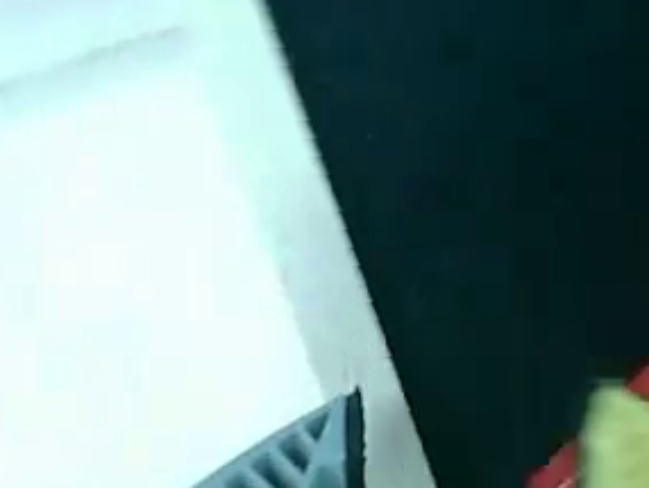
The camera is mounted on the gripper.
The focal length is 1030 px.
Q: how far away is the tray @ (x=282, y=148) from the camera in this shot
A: 0.137 m or so.
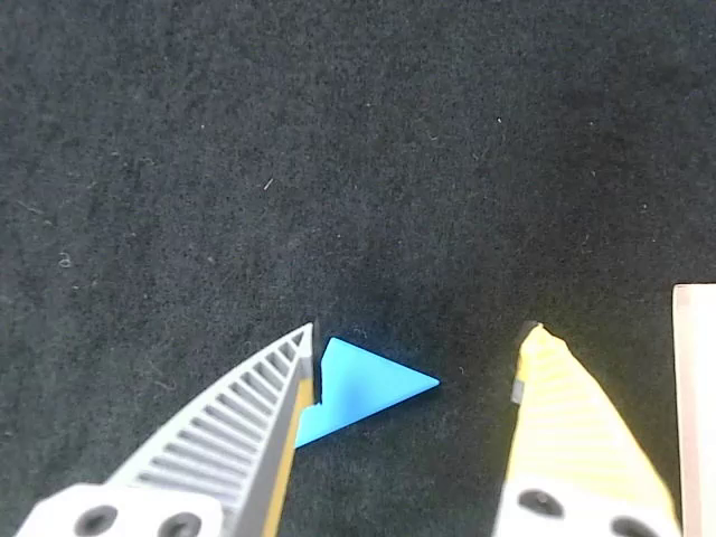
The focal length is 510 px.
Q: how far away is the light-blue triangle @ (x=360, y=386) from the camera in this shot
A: 0.149 m or so.
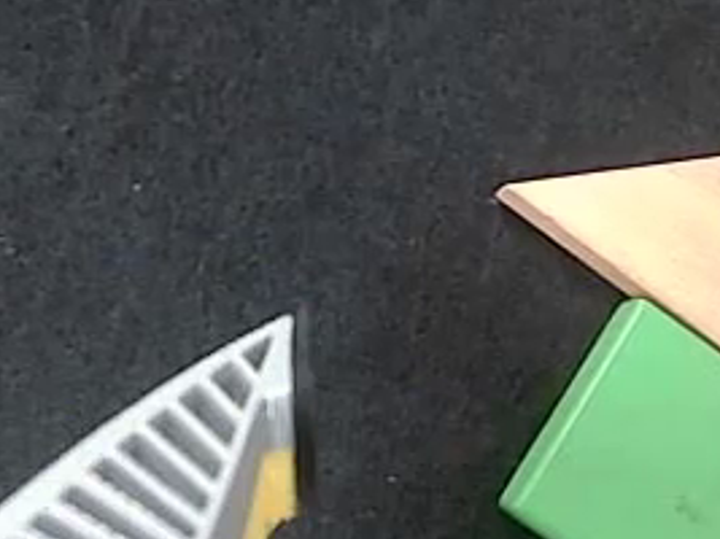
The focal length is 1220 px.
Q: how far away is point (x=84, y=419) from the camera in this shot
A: 0.168 m or so.
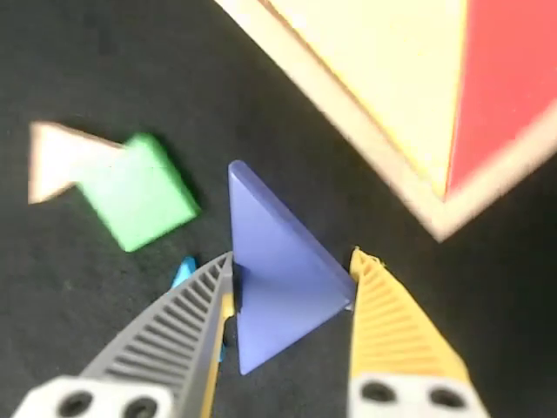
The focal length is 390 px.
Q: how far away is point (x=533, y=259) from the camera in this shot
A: 0.153 m or so.
